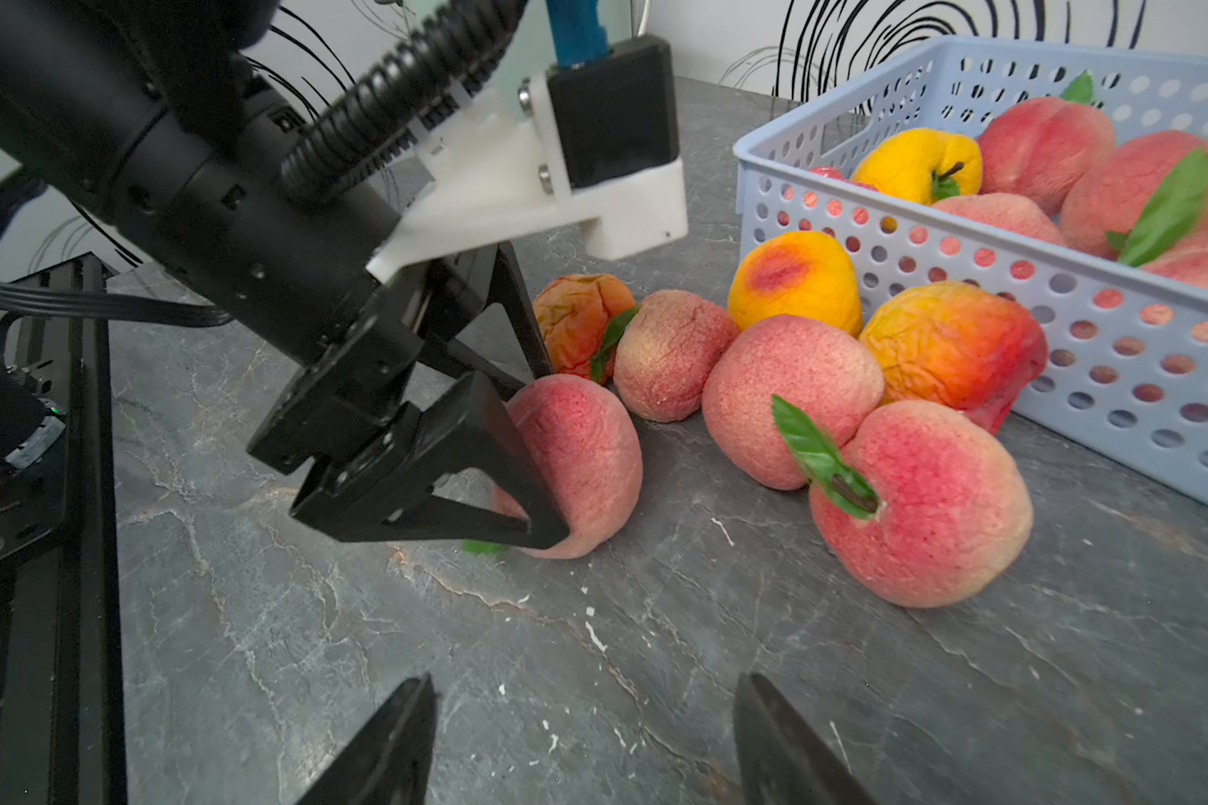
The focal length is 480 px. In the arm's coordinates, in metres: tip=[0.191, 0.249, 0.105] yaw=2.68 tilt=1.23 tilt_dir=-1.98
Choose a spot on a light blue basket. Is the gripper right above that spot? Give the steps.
Light blue basket: at (1134, 371)
Where the gripper would land: (626, 792)
Offset right in the picture ≈ 0.217 m
Offset up in the picture ≈ 0.123 m
Picture right, in the arm's axes = (cos(yaw), sin(yaw)) = (cos(2.68), sin(2.68)) = (-0.895, 0.445)
Picture up, in the arm's axes = (-sin(yaw), cos(yaw)) = (-0.445, -0.895)
Move = offset right × picture right + offset up × picture up = 0.217 × (-0.895, 0.445) + 0.123 × (-0.445, -0.895) = (-0.249, -0.014) m
New position = tip + move = (0.191, 0.249) + (-0.249, -0.014) = (-0.058, 0.235) m
Length of the move = √((-0.249)² + (-0.014)²) = 0.249 m
Lined up (within 0.02 m)? 0.249 ≥ 0.02, so no
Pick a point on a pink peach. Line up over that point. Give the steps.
Pink peach: at (584, 463)
Where the gripper would land: (626, 792)
Offset right in the picture ≈ -0.007 m
Offset up in the picture ≈ 0.088 m
Picture right, in the arm's axes = (cos(yaw), sin(yaw)) = (cos(2.68), sin(2.68)) = (-0.895, 0.445)
Picture up, in the arm's axes = (-sin(yaw), cos(yaw)) = (-0.445, -0.895)
Move = offset right × picture right + offset up × picture up = -0.007 × (-0.895, 0.445) + 0.088 × (-0.445, -0.895) = (-0.033, -0.082) m
New position = tip + move = (0.191, 0.249) + (-0.033, -0.082) = (0.158, 0.167) m
Length of the move = √((-0.033)² + (-0.082)²) = 0.088 m
Lined up before the move (within 0.02 m)? 0.088 ≥ 0.02, so no
